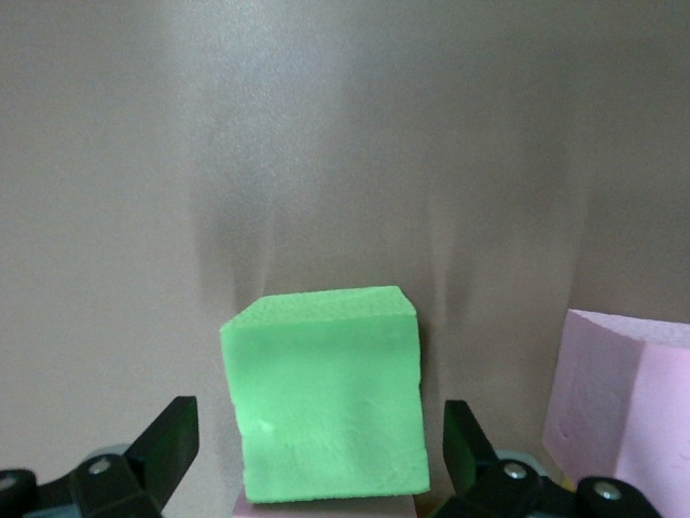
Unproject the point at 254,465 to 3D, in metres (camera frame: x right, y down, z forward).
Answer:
(-0.029, 0.062, 0.128)

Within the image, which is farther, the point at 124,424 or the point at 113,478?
the point at 124,424

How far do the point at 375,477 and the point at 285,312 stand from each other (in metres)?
0.059

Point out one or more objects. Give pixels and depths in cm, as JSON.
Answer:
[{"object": "green block", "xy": [329, 394], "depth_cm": 12.5}, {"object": "pink block", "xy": [625, 410], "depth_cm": 13.0}]

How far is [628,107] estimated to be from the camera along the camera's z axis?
0.172 m

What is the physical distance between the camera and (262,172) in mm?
178

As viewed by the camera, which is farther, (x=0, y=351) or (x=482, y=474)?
(x=0, y=351)

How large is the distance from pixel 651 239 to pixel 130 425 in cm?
24.6

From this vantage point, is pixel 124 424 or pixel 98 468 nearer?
pixel 98 468

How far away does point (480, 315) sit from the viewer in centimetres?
18.3

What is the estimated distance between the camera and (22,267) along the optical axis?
18.4 centimetres

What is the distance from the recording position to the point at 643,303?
181 mm

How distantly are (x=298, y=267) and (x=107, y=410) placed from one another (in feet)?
0.365

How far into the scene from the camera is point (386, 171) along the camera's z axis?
177 mm

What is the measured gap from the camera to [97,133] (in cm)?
17.7

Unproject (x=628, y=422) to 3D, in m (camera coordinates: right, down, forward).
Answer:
(0.087, 0.050, 0.129)

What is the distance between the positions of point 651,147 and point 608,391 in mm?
105

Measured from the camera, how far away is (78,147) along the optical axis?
0.178 metres
